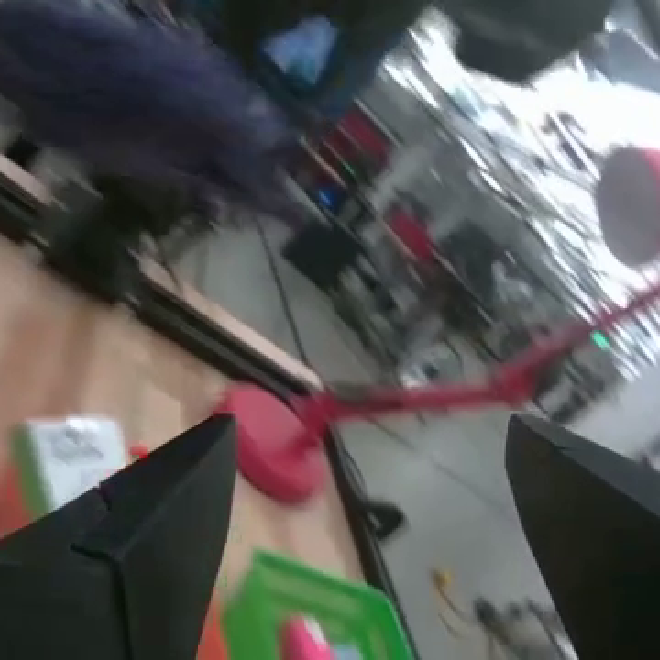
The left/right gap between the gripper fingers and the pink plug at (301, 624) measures 0.023 m left.
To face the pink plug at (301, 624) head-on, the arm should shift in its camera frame down.
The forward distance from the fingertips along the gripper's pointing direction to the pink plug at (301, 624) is 0.229 m.
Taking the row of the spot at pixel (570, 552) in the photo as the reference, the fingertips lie above it.
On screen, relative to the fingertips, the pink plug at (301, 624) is lower.
